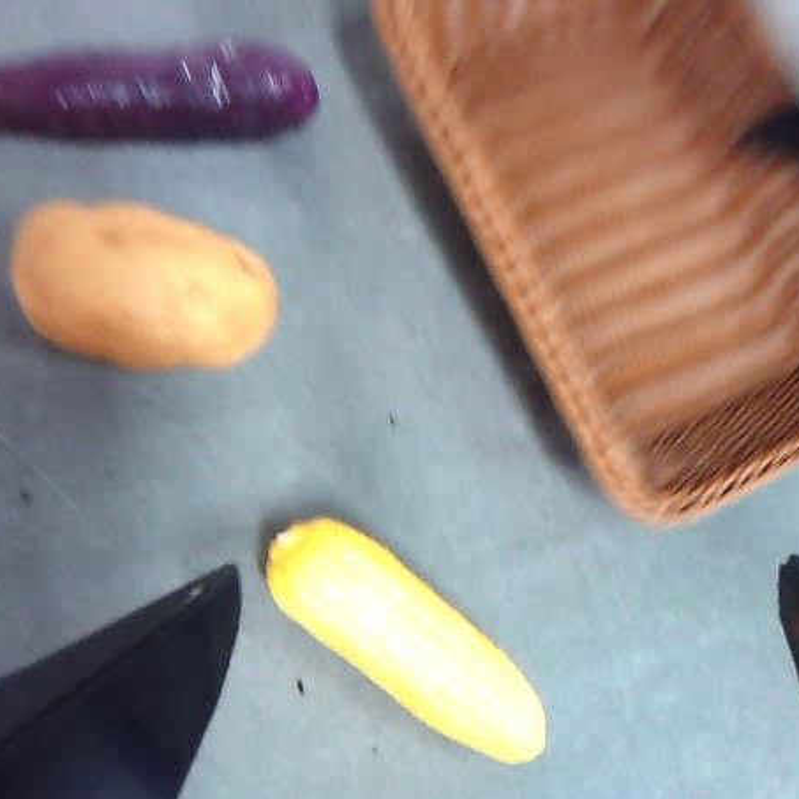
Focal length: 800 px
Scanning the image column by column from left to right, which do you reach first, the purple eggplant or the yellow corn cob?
The purple eggplant.

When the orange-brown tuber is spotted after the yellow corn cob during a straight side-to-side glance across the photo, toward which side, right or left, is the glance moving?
Left.

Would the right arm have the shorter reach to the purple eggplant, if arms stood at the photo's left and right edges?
No.

